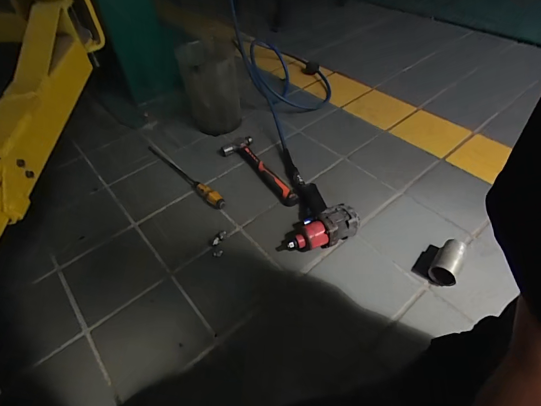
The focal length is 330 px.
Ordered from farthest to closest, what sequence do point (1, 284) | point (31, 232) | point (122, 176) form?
point (122, 176) > point (31, 232) > point (1, 284)

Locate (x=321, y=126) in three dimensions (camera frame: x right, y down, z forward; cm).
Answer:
(18.2, -27.3, 115.2)

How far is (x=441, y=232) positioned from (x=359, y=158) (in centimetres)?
32.7

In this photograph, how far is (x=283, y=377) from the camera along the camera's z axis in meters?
0.61

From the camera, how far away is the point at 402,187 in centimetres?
95.1

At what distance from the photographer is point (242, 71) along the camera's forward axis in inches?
43.43

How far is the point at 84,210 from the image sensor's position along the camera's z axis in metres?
0.94

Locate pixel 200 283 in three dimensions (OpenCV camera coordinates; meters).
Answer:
(-0.165, 0.190, 0.764)

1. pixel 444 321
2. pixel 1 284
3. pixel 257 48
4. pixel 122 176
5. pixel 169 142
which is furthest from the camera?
pixel 257 48

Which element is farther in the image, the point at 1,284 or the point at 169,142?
the point at 169,142

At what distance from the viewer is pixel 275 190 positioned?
3.034 ft

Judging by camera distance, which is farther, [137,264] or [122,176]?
[122,176]

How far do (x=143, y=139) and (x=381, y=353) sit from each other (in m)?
0.98

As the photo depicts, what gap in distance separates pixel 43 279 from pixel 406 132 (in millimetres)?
1125

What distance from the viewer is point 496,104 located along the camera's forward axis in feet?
4.22

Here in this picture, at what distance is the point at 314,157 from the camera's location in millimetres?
1010

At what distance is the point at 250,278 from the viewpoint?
756mm

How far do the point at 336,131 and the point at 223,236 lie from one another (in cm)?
56.6

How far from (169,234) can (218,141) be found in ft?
1.24

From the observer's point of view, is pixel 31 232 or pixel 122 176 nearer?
pixel 31 232

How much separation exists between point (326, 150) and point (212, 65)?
1.460 feet

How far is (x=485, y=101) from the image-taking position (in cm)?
127.8

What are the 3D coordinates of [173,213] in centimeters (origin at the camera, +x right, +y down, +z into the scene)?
(-26.9, 3.0, 90.1)
